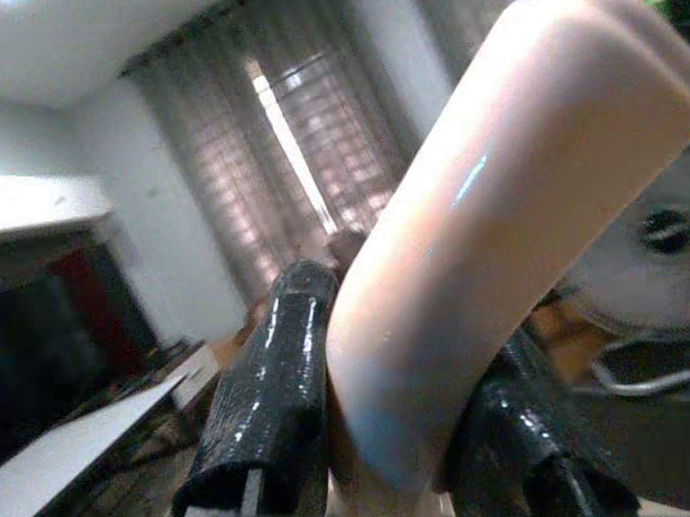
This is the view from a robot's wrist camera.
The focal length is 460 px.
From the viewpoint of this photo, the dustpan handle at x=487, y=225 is 5.6 cm away.
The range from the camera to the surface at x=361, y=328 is 6.2 cm.
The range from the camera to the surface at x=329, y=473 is 6.6 cm.
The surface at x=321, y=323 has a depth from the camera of 6.9 cm.
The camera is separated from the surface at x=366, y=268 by 6.3 cm.
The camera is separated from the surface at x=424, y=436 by 6.4 cm.
